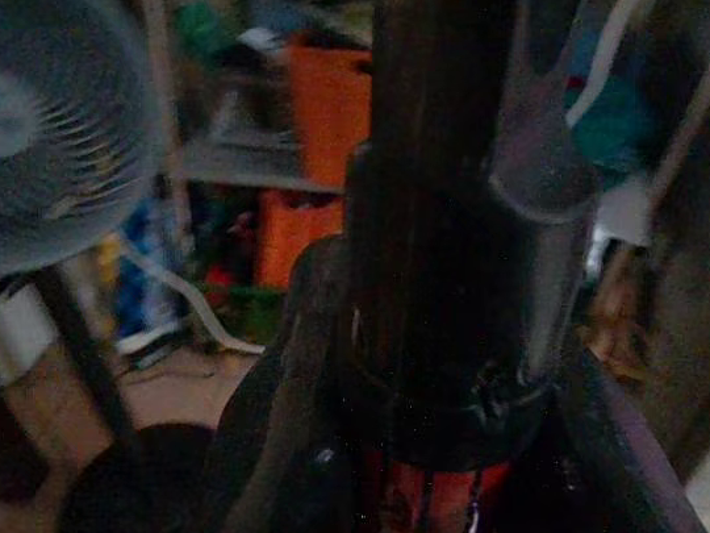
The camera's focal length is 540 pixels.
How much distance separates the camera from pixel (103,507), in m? 0.841 m.
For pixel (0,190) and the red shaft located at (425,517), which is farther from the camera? Pixel (0,190).
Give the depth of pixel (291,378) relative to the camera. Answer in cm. 6.3 cm.
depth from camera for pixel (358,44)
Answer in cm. 71.5 cm.
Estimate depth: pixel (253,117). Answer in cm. 89.1 cm.
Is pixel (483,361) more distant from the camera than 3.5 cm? Yep.
